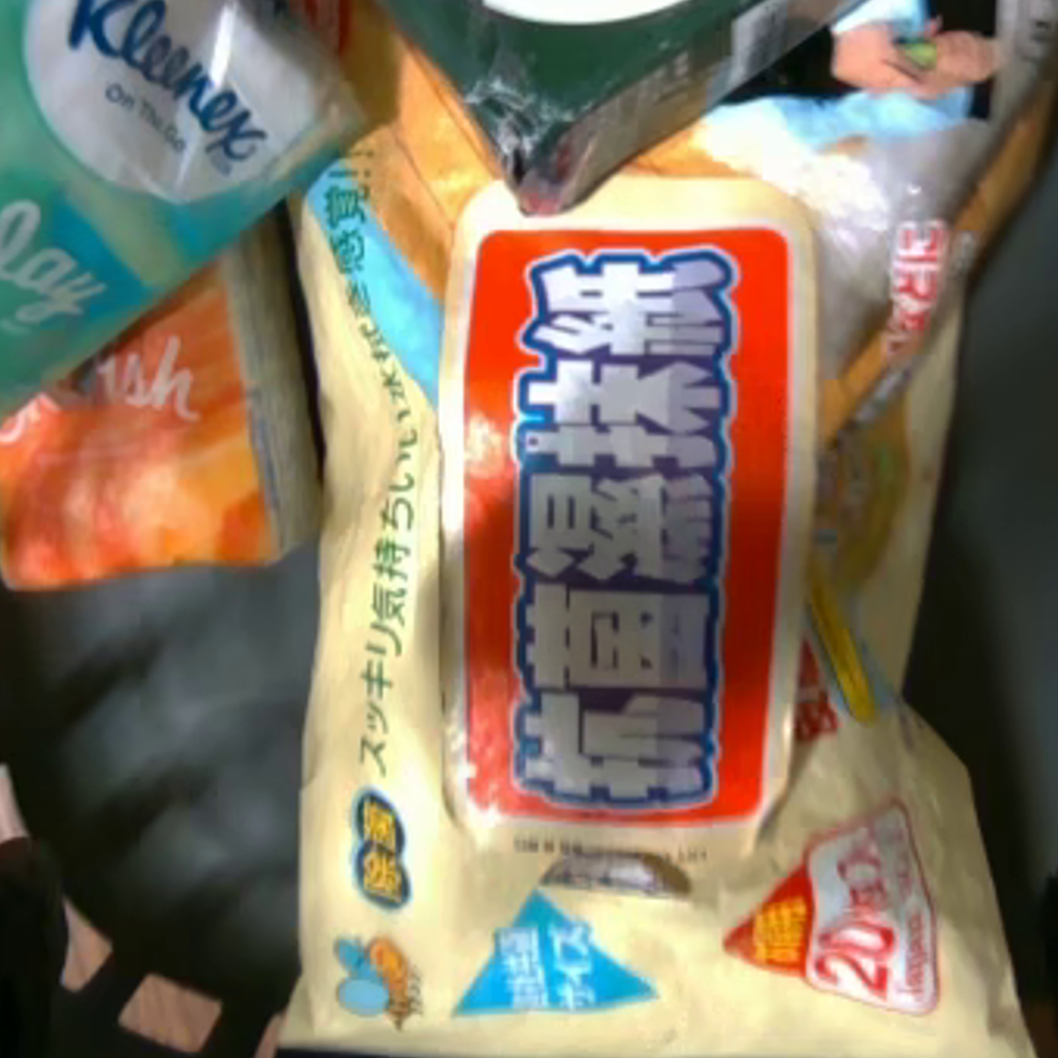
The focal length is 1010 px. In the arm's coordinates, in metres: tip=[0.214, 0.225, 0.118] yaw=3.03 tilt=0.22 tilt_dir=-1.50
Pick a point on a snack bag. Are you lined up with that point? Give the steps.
Snack bag: pixel (154, 462)
Going straight down, the gripper lands at: (553, 719)
Offset right in the picture ≈ -0.066 m
Offset up in the picture ≈ 0.029 m
Picture right, in the arm's axes = (cos(yaw), sin(yaw)) = (cos(3.03), sin(3.03)) = (-0.994, 0.111)
Picture up, in the arm's axes = (-sin(yaw), cos(yaw)) = (-0.111, -0.994)
Move = offset right × picture right + offset up × picture up = -0.066 × (-0.994, 0.111) + 0.029 × (-0.111, -0.994) = (0.062, -0.036) m
Goal = tip + move = (0.214, 0.225) + (0.062, -0.036) = (0.276, 0.189) m
Length of the move = √(0.062² + (-0.036)²) = 0.072 m
Lined up (within 0.02 m)? 0.072 ≥ 0.02, so no
